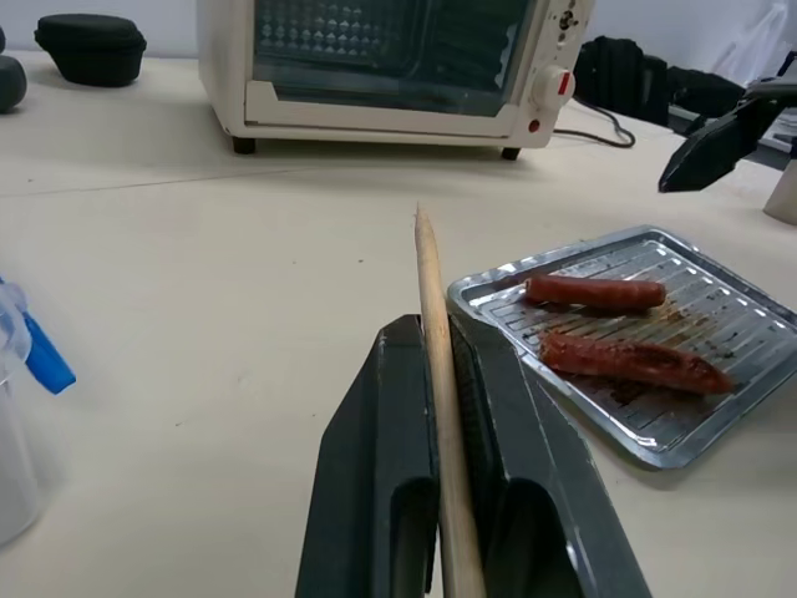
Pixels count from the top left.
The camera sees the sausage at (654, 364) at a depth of 234 millimeters.
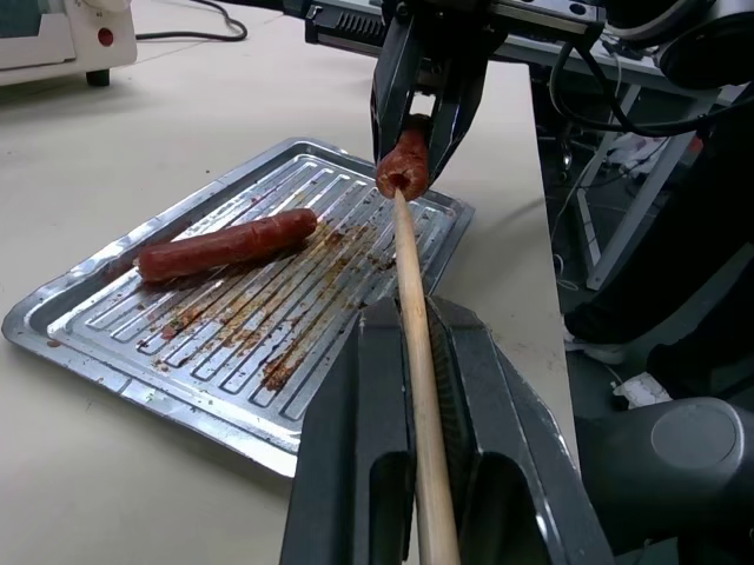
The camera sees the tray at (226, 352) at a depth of 178 millimeters.
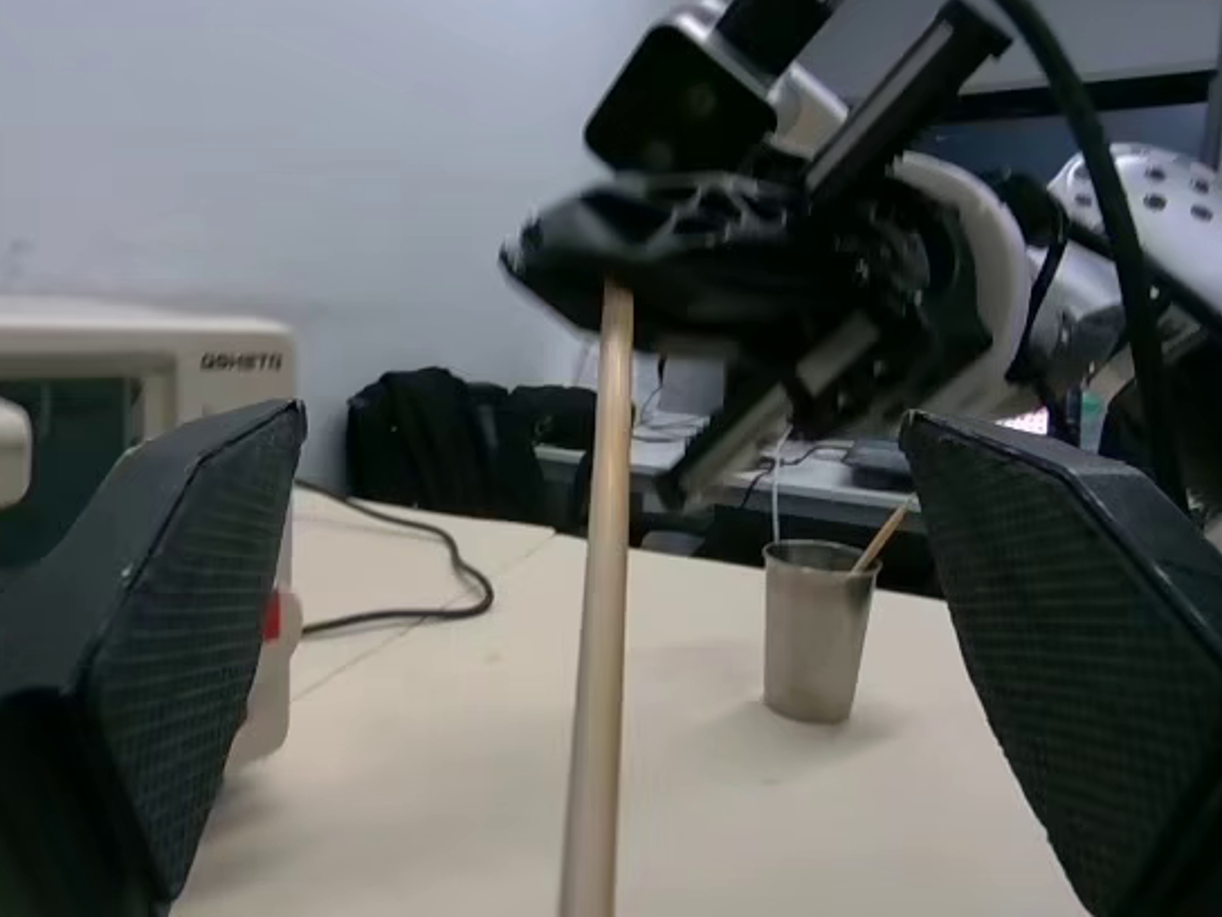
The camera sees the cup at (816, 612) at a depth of 464 millimeters.
